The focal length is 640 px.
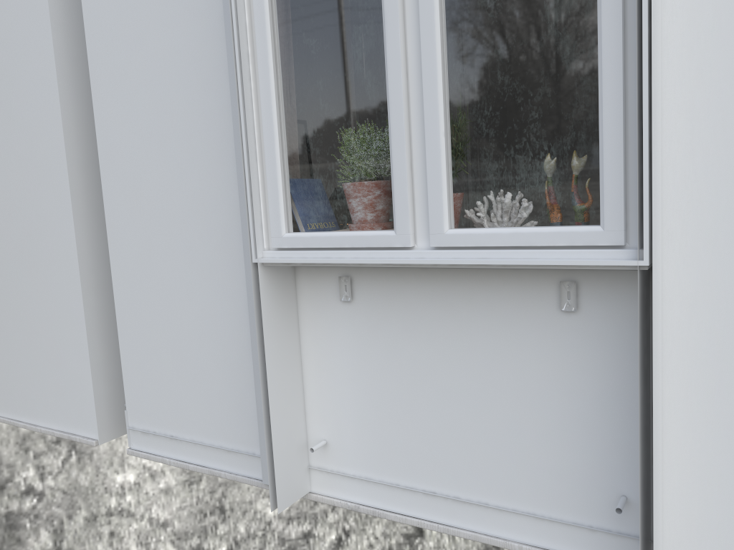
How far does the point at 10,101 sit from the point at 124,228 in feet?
2.82

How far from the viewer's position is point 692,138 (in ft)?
4.52

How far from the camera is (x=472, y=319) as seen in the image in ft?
5.69

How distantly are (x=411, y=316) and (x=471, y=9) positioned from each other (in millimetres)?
826

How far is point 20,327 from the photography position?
291 cm

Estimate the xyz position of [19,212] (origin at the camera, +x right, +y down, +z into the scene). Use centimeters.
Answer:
(-152, -27, 279)

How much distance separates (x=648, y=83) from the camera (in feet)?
4.20

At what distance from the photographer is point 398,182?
1.64m

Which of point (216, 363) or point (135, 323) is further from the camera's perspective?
point (135, 323)

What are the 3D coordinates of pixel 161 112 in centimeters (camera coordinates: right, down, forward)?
(-73, -57, 225)

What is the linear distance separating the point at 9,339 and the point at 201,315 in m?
1.28

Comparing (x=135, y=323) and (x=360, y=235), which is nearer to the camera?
(x=360, y=235)

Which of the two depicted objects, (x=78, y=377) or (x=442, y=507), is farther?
(x=78, y=377)

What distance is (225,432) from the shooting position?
2.30m

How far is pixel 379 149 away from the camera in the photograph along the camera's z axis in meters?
1.68

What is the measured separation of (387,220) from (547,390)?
61 centimetres

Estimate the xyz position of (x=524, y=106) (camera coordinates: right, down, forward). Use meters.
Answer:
(0.36, -0.39, 1.47)

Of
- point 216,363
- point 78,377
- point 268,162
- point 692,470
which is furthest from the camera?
point 78,377

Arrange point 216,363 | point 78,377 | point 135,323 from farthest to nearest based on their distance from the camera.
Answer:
point 78,377
point 135,323
point 216,363

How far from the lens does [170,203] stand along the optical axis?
2.28 meters

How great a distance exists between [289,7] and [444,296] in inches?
36.0

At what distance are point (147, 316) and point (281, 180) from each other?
943mm

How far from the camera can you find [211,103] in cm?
212
